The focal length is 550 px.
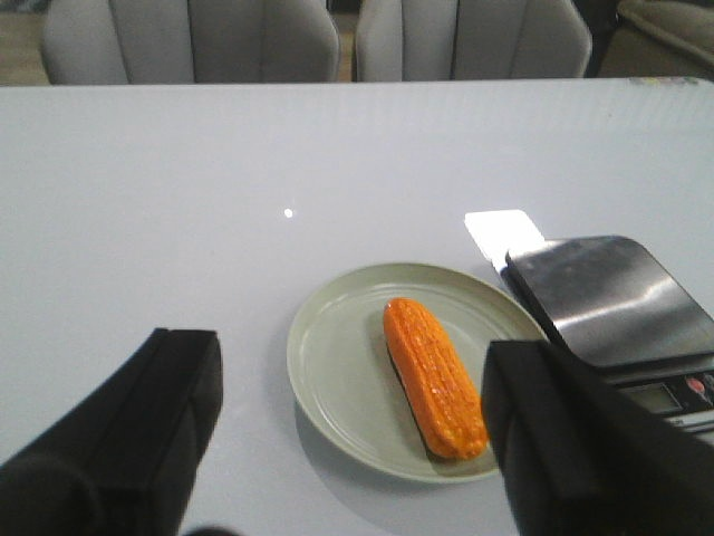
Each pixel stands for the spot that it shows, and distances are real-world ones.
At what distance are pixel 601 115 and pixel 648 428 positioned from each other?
0.828 m

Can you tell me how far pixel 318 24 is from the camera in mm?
966

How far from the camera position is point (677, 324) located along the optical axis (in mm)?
430

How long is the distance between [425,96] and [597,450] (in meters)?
0.778

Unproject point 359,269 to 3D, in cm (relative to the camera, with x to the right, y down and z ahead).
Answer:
(0.2, 2.2, 45.7)

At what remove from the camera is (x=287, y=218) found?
55.2cm

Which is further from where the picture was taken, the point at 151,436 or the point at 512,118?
the point at 512,118

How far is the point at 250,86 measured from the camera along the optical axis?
786mm

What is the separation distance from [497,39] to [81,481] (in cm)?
119.3

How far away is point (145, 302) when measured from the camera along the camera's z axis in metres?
0.448

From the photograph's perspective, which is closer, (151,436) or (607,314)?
(151,436)

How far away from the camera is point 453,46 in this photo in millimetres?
1146

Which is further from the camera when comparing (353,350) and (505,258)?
(505,258)

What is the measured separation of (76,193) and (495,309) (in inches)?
16.61

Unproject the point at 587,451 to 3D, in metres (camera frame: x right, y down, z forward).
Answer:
(0.033, 0.030, 0.080)

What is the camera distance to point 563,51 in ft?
3.543

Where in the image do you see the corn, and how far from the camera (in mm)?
(434, 376), 364 mm

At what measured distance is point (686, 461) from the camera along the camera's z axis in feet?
0.228
